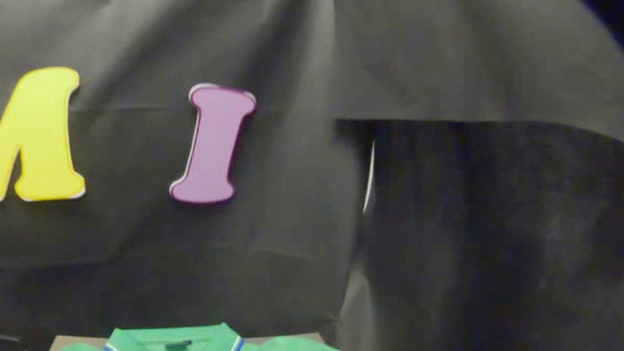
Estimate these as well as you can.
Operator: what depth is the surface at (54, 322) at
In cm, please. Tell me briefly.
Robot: The surface at (54, 322) appears at a camera distance of 53.9cm.
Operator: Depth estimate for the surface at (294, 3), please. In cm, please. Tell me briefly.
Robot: Looking through the camera, the surface at (294, 3) is about 71.5cm away.
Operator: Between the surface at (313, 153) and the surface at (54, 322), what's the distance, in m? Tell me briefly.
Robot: As the crow flies, the surface at (313, 153) to the surface at (54, 322) is 0.783m.
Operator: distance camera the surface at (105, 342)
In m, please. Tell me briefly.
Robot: Seen from the camera, the surface at (105, 342) lies at a depth of 0.308m.
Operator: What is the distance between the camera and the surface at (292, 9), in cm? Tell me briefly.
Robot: From the viewpoint of this photo, the surface at (292, 9) is 71.4cm away.
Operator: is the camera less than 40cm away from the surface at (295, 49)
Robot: No.
